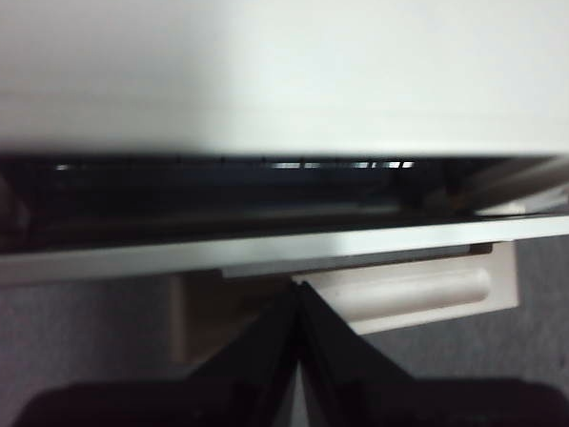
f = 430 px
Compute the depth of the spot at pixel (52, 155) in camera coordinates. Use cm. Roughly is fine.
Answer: 11 cm.
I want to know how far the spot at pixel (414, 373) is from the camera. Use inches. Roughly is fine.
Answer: 13 in.
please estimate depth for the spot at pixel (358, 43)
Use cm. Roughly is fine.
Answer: 14 cm.
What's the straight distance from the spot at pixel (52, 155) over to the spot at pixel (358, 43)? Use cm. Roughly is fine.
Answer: 10 cm.
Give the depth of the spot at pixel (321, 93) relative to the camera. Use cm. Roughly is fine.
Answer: 13 cm.
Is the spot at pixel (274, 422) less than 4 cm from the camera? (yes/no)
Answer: No.
